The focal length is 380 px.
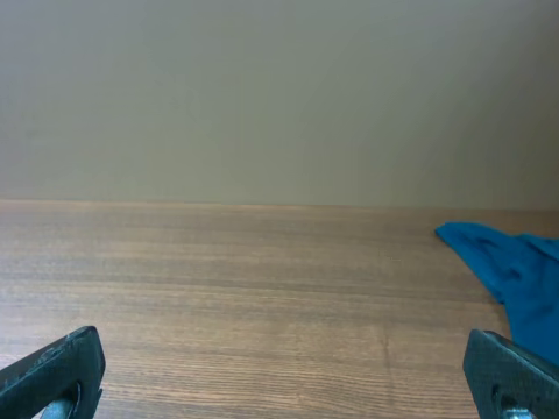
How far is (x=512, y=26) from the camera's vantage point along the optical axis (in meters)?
0.494

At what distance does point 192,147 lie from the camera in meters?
0.605

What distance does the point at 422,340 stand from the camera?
1.156ft

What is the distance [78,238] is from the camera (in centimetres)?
54.3

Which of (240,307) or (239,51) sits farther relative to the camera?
(239,51)

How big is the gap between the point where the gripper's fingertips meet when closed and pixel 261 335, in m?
0.283

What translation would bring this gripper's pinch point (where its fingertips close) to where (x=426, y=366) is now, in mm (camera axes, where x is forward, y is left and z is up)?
(230, -126, -103)

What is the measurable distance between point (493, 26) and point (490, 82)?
7.4 cm

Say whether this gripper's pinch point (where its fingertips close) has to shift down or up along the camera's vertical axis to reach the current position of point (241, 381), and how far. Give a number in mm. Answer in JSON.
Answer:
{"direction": "down", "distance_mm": 109}

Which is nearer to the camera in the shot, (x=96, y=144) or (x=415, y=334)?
(x=415, y=334)

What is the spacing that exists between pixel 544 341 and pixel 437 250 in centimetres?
17.5

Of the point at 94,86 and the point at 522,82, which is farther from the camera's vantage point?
the point at 94,86

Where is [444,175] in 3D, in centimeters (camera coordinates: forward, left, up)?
(59.9, -26.6, 5.5)

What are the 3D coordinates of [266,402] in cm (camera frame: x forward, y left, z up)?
(29.7, 1.0, -15.2)

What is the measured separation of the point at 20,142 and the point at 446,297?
67.4 cm

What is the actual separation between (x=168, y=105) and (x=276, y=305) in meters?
0.354

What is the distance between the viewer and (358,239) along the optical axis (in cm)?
53.1

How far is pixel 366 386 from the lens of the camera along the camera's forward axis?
12.13 inches

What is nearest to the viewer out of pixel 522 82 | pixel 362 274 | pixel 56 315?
pixel 56 315

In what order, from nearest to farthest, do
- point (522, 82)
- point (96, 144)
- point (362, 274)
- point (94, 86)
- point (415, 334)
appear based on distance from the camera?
point (415, 334) → point (362, 274) → point (522, 82) → point (94, 86) → point (96, 144)

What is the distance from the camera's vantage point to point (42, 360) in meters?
0.074

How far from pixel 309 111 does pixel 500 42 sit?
0.915ft

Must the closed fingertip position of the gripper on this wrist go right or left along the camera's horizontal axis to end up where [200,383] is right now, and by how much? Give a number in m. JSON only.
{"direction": "left", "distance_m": 0.068}

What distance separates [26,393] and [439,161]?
1.999 ft

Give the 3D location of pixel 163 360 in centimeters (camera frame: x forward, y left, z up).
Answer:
(33.9, 10.3, -13.4)

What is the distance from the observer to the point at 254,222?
1.904 feet

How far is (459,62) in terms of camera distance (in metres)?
0.521
